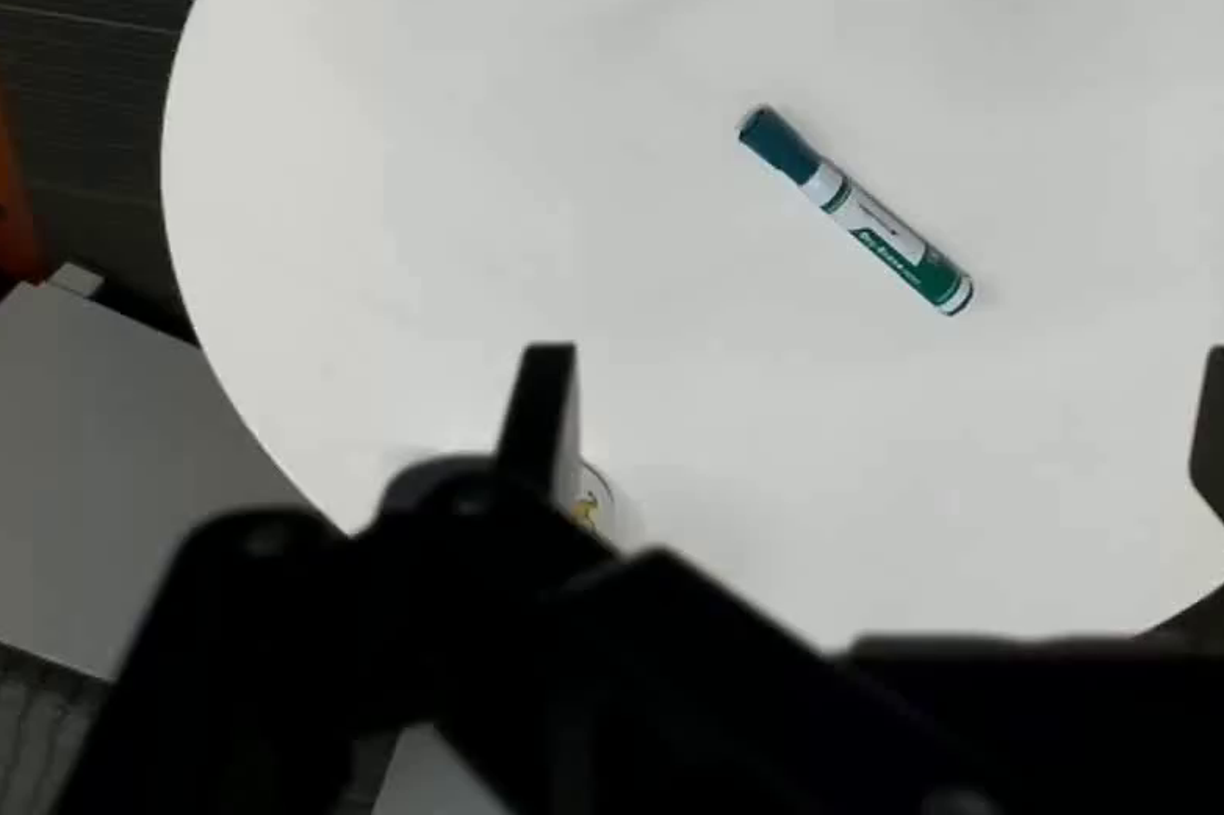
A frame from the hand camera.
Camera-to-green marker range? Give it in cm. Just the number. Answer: 50.4
